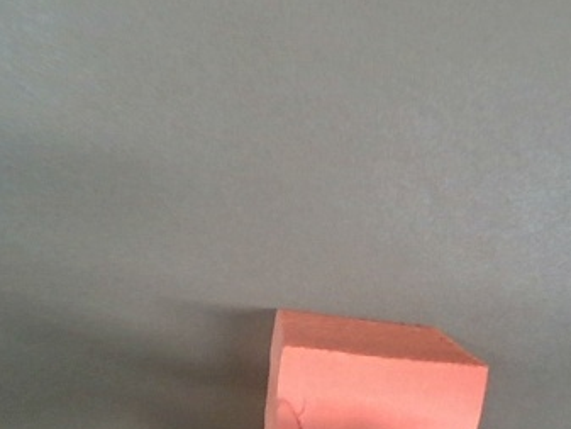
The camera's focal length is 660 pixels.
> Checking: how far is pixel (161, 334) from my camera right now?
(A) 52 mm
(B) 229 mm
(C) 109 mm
(B)
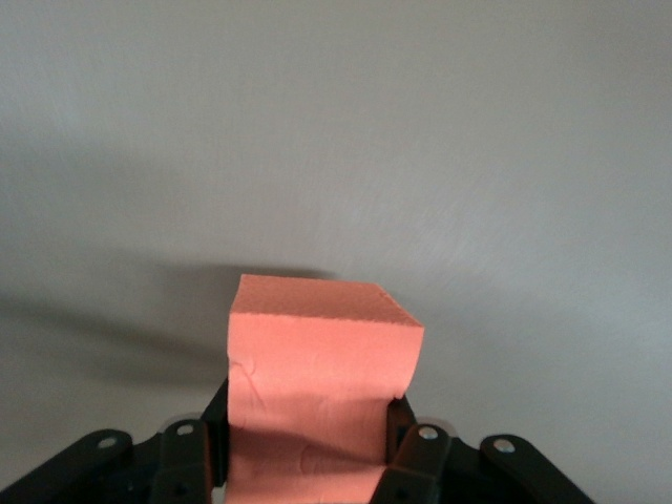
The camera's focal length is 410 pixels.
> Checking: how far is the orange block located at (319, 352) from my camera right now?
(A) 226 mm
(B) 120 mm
(B)
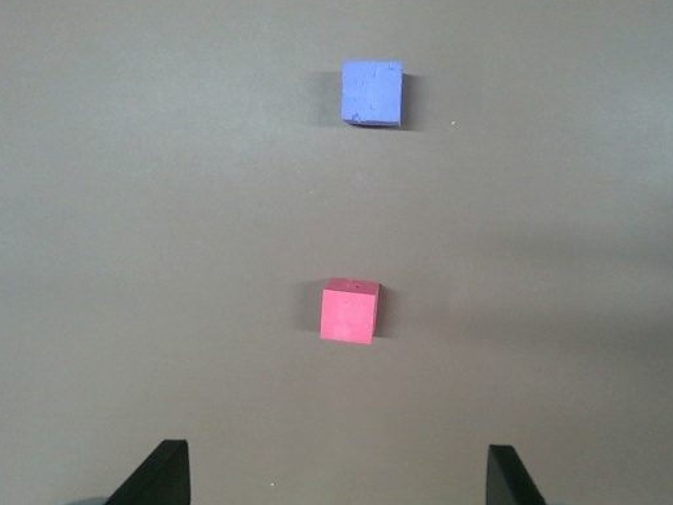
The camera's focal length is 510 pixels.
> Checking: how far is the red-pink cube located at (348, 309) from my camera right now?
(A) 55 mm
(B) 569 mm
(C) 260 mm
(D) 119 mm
(B)
